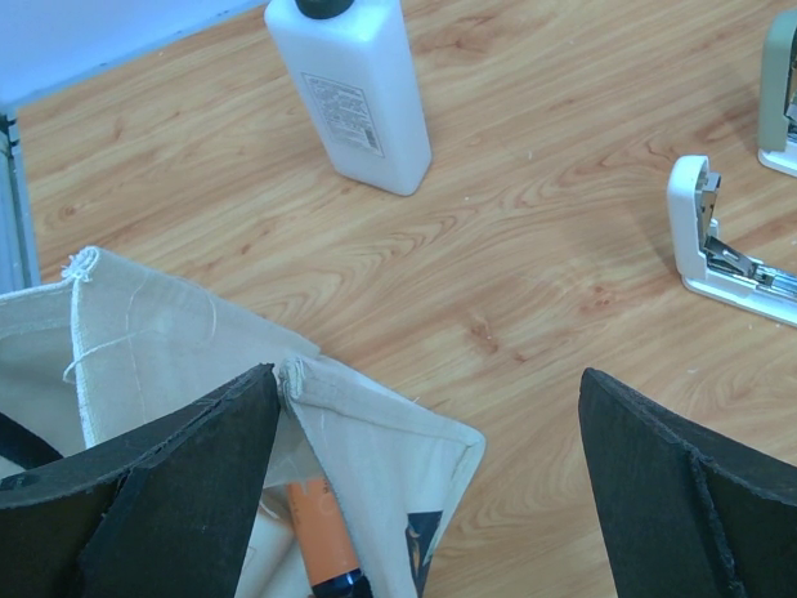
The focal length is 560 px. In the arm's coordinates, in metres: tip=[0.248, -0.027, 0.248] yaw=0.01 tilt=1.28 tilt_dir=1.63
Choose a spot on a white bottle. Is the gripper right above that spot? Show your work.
White bottle: at (340, 38)
Spot straight below the gripper: (484, 477)
Gap right in the image: about -0.064 m
Gap up in the image: about 0.223 m
Image right, in the arm's axes = (cos(yaw), sin(yaw)) = (cos(0.01), sin(0.01)) = (1.000, 0.010)
Image up, in the arm's axes = (-sin(yaw), cos(yaw)) = (-0.010, 1.000)
Move = gap right * image right + gap up * image up = -0.064 * (1.000, 0.010) + 0.223 * (-0.010, 1.000) = (-0.066, 0.222) m
Target = tip + move = (0.248, -0.027) + (-0.066, 0.222) = (0.182, 0.195) m
Distance to move = sqrt((-0.066)^2 + 0.222^2) = 0.232 m
Lined up (within 0.02 m)? 0.232 >= 0.02, so no
